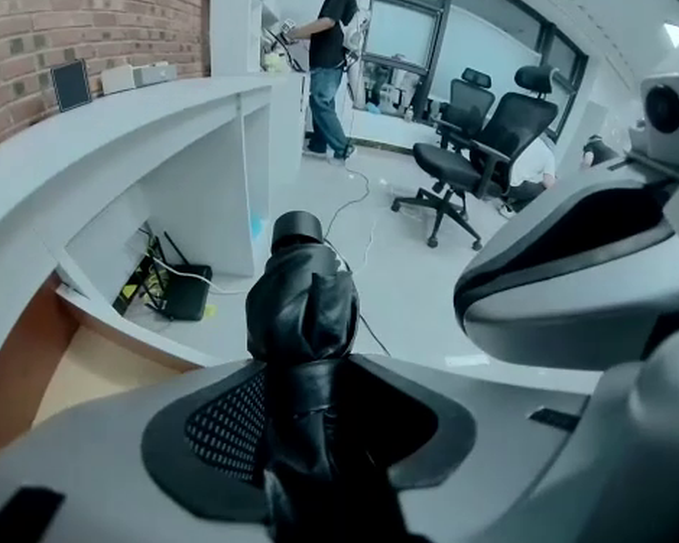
### Need depth of the folded black umbrella at pixel (299,308) from the camera. (in centimeters) No need to be exact.
about 10cm

### What's the distance from my viewpoint to the surface at (123,149), in centimeters? No need to be exact.
about 14cm

### Does the surface at (130,355) fall at a range of less than 9cm from the camera? True or false?
false

